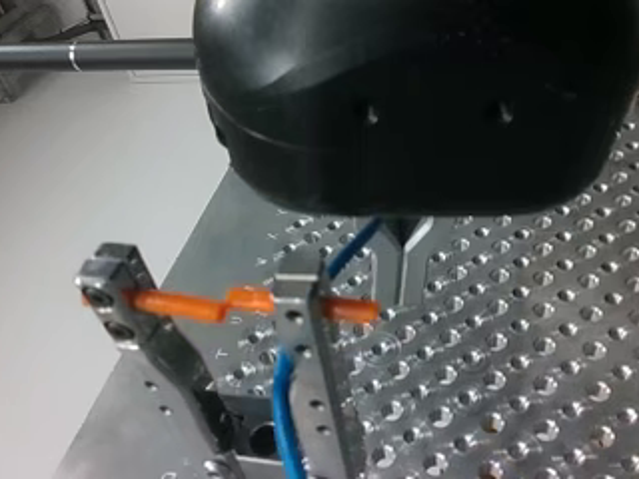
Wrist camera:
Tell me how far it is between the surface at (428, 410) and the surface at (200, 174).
About 1.43 m.
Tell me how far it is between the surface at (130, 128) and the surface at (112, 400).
About 1.68 m.
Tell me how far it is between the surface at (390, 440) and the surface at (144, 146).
About 1.64 m.
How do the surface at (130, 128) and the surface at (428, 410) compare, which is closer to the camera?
The surface at (428, 410).
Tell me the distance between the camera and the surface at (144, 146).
About 1.75 m.
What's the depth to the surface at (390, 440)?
About 0.24 m.
